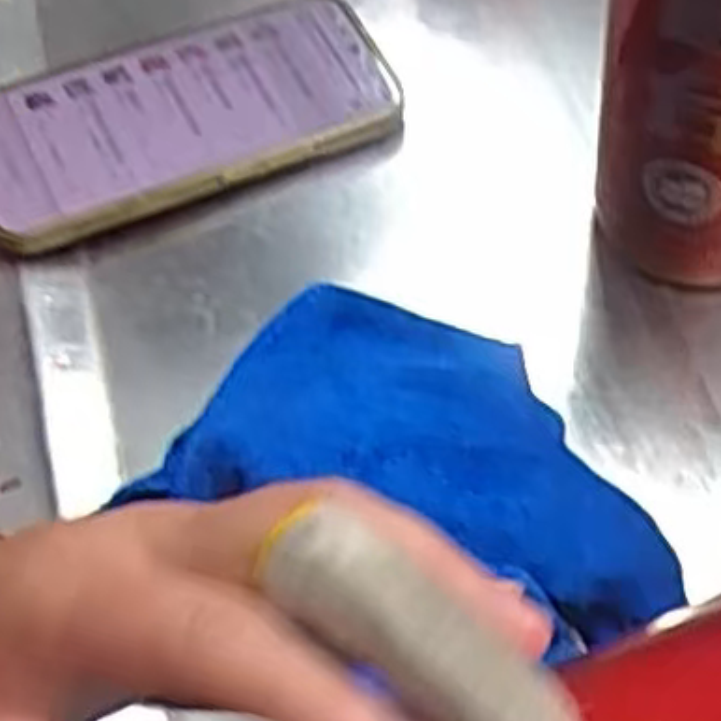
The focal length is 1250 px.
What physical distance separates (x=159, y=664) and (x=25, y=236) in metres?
0.258

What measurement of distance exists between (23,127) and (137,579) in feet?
0.900

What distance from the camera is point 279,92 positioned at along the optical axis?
1.578 feet

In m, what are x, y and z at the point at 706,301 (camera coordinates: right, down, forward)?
(0.125, -0.021, 0.442)

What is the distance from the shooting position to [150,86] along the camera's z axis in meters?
0.479

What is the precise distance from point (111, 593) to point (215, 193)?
0.827 ft

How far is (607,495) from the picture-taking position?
1.190 feet

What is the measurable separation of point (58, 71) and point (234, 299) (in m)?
0.113

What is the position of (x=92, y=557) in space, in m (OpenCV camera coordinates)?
(-0.050, 0.038, 0.242)

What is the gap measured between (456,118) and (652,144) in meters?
0.149

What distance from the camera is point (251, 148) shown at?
1.528ft

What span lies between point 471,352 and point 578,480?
0.216ft

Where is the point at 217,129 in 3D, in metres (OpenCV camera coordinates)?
(-0.051, -0.083, 0.474)

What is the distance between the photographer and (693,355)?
427 millimetres

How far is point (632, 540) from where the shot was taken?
14.03 inches

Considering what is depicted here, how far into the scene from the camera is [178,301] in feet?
1.459

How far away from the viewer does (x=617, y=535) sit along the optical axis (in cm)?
35.7

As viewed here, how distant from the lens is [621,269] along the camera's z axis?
0.445 meters
